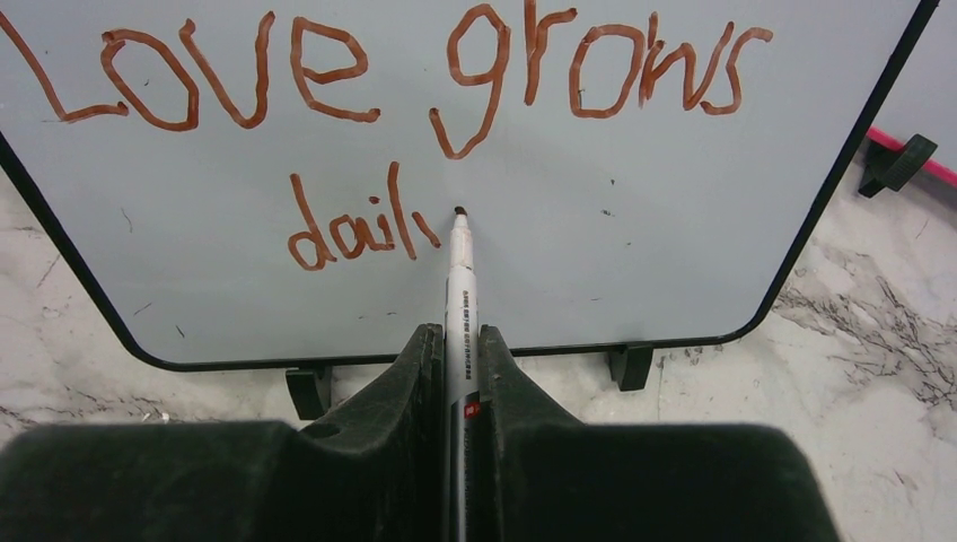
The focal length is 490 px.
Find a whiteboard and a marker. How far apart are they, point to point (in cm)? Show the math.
Whiteboard: pixel (635, 185), depth ~ 18.1 cm
Marker: pixel (463, 407), depth ~ 11.8 cm
Difference in the image plane ~ 8.9 cm
Depth difference = 18.1 - 11.8 = 6.3 cm
Straight-line distance = sqrt(difference in the image plane**2 + depth difference**2) = sqrt(8.9**2 + 6.3**2) = 10.9 cm
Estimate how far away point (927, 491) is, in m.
0.264
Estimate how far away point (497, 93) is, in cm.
15.5
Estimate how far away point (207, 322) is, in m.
0.211
